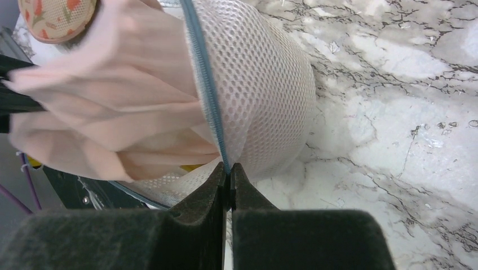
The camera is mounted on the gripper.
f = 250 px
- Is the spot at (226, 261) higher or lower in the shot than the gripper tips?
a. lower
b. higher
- a. lower
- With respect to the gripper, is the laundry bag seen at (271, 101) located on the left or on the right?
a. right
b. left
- a. right
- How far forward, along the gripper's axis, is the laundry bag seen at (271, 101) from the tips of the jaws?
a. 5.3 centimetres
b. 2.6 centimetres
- b. 2.6 centimetres
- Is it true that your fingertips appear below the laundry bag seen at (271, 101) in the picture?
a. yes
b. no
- a. yes
